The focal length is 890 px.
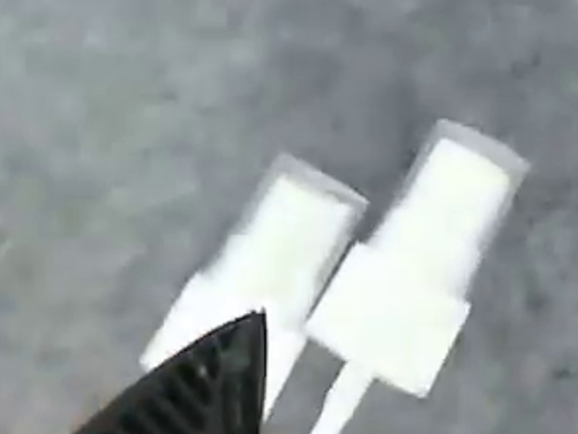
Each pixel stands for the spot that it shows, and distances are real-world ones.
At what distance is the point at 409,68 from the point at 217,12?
0.036 meters

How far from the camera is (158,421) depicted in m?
0.109

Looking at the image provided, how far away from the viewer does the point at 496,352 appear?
0.510ft

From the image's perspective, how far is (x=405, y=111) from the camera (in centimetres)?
15.7

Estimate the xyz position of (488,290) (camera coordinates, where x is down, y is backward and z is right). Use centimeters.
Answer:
(1.3, -15.5, 3.5)

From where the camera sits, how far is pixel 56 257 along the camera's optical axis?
16.9 centimetres

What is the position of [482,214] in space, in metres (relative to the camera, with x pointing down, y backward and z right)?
(0.000, -0.145, 0.032)

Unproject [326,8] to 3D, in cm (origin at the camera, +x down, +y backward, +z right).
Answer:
(-3.7, -15.9, 0.7)

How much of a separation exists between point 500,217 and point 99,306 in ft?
0.246

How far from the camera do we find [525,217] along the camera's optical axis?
154 millimetres

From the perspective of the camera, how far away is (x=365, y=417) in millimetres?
160

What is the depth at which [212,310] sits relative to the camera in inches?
5.93

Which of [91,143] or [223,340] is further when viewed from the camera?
[91,143]

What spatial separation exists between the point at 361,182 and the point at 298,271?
0.022m

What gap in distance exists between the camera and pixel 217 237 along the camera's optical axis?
0.164 meters

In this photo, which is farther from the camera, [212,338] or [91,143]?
[91,143]

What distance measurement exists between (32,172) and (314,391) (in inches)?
2.59

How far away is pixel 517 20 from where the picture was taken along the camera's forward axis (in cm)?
15.3

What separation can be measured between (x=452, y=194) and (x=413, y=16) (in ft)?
0.112
